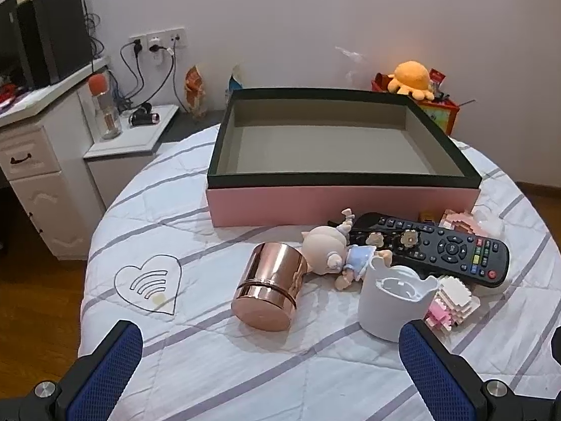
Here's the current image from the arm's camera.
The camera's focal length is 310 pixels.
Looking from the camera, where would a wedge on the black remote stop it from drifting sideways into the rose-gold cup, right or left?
Left

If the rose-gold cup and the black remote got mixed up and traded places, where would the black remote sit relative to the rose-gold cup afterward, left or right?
Left

